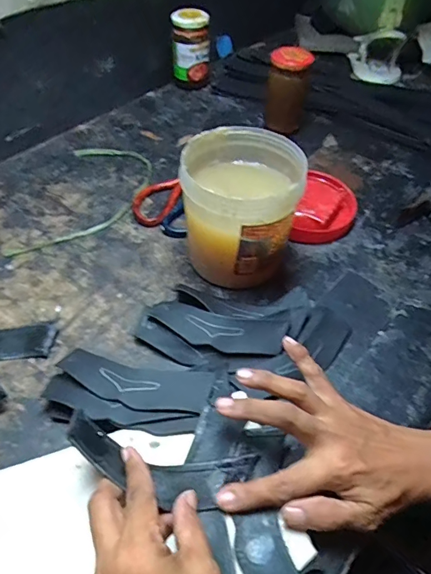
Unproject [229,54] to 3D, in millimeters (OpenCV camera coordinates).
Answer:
(27, -442, 828)

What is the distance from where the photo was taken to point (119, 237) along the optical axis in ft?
1.718

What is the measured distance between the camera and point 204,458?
0.330m

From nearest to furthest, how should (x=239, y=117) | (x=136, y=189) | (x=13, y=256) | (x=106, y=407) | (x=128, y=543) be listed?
(x=128, y=543), (x=106, y=407), (x=13, y=256), (x=136, y=189), (x=239, y=117)

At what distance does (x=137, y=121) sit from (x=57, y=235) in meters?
0.269

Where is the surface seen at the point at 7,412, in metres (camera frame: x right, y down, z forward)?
(-0.182, 0.109, 0.380)

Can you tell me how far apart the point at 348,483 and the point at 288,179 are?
0.288 meters

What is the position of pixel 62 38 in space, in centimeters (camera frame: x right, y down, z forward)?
(-22.0, -35.7, 62.5)

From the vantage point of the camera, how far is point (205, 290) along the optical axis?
472mm

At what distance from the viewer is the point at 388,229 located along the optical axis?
0.550 metres

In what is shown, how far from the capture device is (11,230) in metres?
0.527

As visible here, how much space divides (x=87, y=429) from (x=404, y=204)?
476 millimetres

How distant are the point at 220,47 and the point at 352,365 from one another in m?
0.696

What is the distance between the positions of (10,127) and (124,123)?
16.6 centimetres

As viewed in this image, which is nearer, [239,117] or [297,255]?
[297,255]

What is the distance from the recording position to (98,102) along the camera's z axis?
717mm

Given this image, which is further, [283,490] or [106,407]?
[106,407]

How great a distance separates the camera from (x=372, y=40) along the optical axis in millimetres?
776

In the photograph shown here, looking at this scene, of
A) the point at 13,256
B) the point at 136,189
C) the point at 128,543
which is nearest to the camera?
the point at 128,543

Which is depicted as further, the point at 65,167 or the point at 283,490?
the point at 65,167

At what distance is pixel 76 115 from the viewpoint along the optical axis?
70.1cm

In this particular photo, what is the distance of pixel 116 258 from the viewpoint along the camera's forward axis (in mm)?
501

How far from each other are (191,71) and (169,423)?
0.600m
